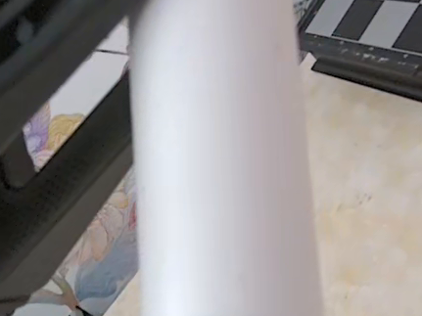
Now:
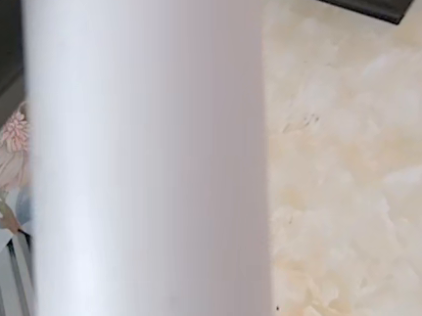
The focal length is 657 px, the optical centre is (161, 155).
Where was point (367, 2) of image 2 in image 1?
[415, 88]
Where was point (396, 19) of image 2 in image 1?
out of view
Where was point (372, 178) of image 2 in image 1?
out of view
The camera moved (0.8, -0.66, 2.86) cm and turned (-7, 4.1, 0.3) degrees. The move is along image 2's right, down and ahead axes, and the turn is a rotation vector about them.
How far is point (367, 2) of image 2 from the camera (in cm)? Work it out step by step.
Same point in image 1: (415, 88)
Lens distortion: small, but non-square pixels can throw off triangulation
Depth ≈ 43.3 cm
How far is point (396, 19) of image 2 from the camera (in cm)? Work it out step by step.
Same point in image 1: out of view, so can't triangulate
Depth ≈ 41.5 cm
